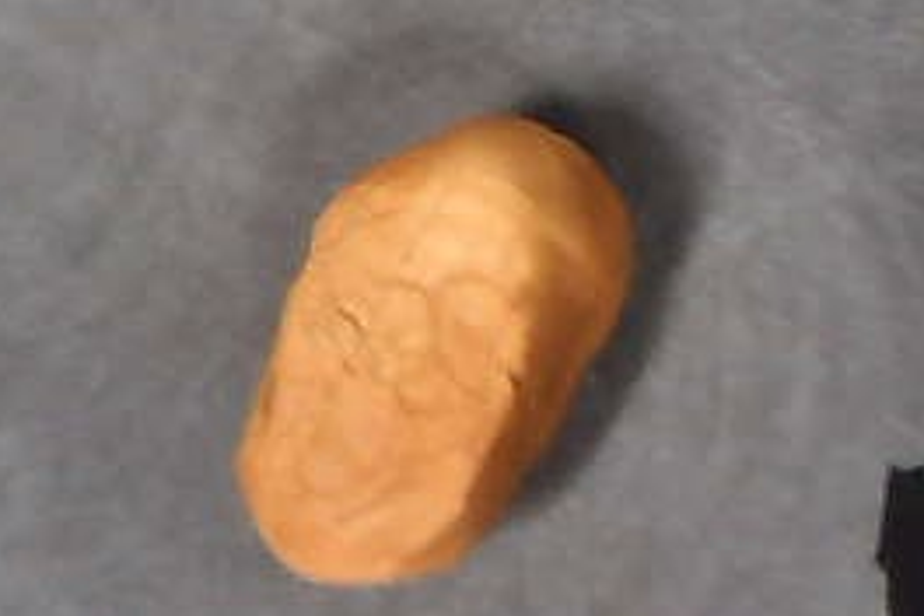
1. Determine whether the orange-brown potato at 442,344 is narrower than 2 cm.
no
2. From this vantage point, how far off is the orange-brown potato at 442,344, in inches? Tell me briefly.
The z-distance from the camera to the orange-brown potato at 442,344 is 10.5 in.
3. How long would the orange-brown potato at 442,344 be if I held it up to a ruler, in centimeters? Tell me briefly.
The real-world length of the orange-brown potato at 442,344 comes to approximately 9.0 cm.
